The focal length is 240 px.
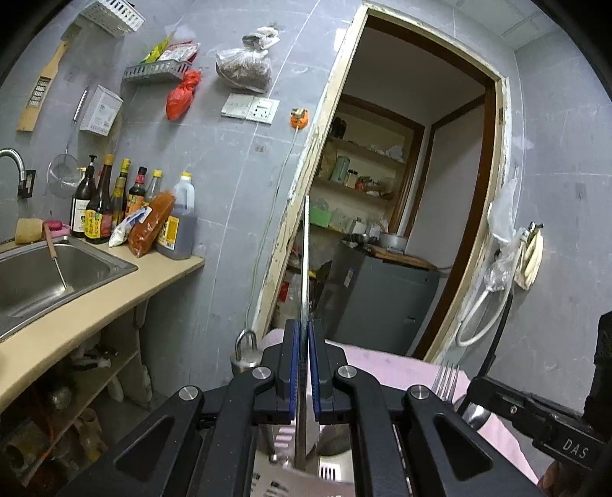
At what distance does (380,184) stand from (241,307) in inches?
66.11

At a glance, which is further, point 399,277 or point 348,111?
point 348,111

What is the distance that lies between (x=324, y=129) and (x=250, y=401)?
737 millimetres

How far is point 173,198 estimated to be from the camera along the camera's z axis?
56.6cm

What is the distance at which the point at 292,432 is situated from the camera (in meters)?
0.162

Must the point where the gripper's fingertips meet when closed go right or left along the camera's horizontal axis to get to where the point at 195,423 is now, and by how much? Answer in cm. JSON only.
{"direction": "left", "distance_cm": 3.3}

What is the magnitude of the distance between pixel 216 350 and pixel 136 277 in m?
0.451

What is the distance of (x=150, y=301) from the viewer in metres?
0.737

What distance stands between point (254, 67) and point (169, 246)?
0.580 metres

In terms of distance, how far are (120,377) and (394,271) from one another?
1.372m

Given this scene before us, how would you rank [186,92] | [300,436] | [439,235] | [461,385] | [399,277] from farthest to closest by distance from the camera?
[439,235] → [399,277] → [186,92] → [461,385] → [300,436]

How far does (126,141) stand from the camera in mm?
599

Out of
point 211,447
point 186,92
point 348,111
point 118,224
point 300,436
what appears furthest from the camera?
point 348,111

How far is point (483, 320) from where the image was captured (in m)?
0.698

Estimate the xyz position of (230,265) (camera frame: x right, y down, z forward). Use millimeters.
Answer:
(-224, -3, 712)

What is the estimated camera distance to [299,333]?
0.377ft

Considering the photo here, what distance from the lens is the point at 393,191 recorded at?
1897mm

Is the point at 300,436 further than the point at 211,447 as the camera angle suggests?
Yes

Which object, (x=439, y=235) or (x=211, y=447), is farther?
(x=439, y=235)

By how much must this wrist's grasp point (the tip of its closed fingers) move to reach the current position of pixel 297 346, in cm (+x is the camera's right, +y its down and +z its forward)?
(-0.2, 0.0, -3.2)

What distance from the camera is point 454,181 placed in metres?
1.178

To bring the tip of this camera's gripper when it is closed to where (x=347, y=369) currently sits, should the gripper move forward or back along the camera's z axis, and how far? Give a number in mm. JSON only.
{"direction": "back", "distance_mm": 52}

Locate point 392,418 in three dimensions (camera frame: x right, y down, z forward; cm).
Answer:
(3.0, 5.1, 6.3)

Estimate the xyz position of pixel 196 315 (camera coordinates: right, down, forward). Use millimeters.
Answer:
(-369, 171, 750)

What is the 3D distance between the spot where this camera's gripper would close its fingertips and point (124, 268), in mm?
518

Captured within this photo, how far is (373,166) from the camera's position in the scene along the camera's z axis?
1889 millimetres

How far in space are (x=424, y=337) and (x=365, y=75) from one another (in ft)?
6.826
